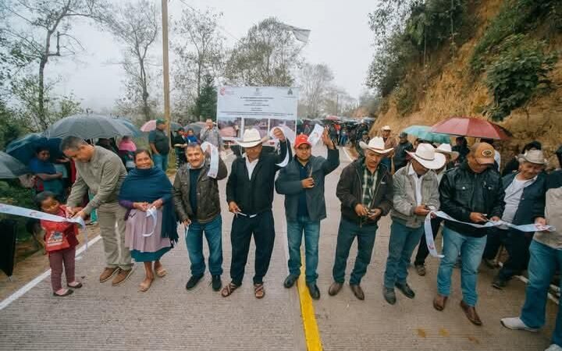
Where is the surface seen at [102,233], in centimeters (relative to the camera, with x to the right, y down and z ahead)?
(-226, 74, 329)

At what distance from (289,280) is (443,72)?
12.0 m

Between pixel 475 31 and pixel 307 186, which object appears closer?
pixel 307 186

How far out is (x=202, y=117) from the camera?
22.3 m

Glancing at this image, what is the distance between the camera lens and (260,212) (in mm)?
2967

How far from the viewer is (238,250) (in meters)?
3.05

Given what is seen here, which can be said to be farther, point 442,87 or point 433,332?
point 442,87

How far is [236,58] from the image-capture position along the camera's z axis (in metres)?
27.1

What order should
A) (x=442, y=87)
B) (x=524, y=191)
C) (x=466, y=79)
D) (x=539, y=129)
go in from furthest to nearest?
1. (x=442, y=87)
2. (x=466, y=79)
3. (x=539, y=129)
4. (x=524, y=191)

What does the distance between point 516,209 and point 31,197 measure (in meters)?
7.84

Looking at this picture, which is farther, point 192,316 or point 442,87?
point 442,87

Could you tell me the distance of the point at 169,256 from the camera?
3955 mm

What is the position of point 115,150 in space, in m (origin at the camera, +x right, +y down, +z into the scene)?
(-3.94, -0.60, 6.16)

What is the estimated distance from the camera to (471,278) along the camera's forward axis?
285 cm

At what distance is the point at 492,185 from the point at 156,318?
3.78 metres

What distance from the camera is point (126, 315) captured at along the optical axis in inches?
108

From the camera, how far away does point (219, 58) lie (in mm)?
25797

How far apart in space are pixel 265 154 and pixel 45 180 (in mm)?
4198

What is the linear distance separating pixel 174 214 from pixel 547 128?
24.6ft

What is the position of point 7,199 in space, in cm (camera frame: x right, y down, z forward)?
(-490, 43, 464)

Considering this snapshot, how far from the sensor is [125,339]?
2.45 m

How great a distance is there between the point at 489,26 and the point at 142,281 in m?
11.7

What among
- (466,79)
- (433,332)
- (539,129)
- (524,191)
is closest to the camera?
(433,332)
